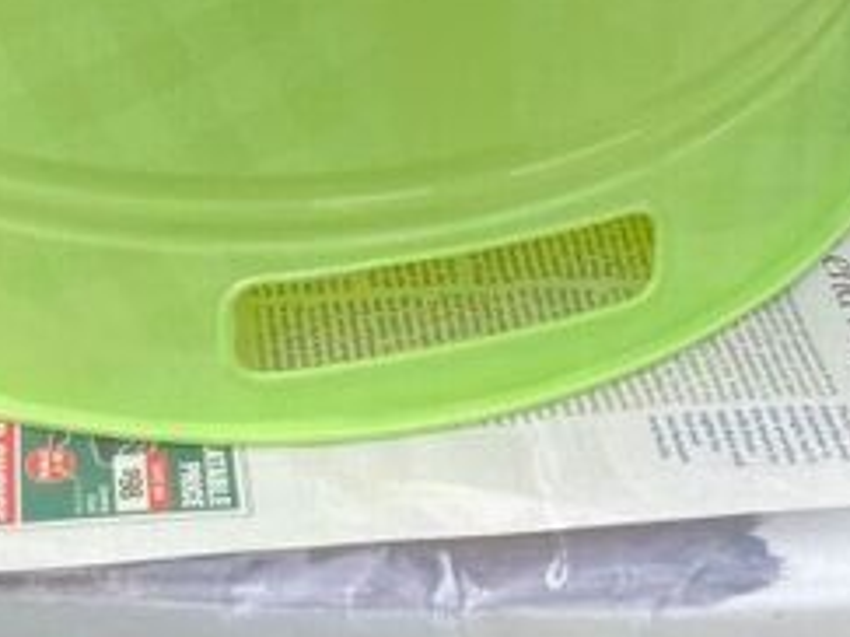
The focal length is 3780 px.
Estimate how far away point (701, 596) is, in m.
1.172
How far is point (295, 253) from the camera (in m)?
1.176
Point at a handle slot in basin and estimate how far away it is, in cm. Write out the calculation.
Pixel: (442, 299)
Opposite edges: (232, 341), (655, 257)
Size in the image = √((655 − 232)² + (341 − 257)²) = 431 px
Physical size ≈ 14.1 cm
Distance = focal length × physical size ÷ size in the image = 3780 × 14.1 ÷ 431 = 123.7 cm
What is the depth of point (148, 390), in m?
1.211
